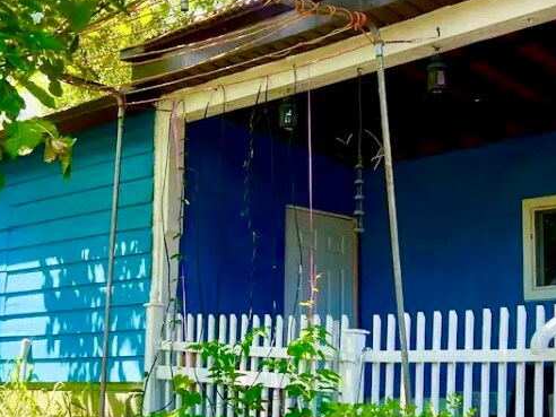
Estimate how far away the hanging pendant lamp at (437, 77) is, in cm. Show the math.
Endpoints: (437, 54), (437, 95)
True span ≈ 27.9 cm
Apparent span = 95 - 54 = 41 px
Focal length ≈ 850 px
Depth = focal length * true span / apparent span = 850 * 27.9 / 41 = 578.4 cm
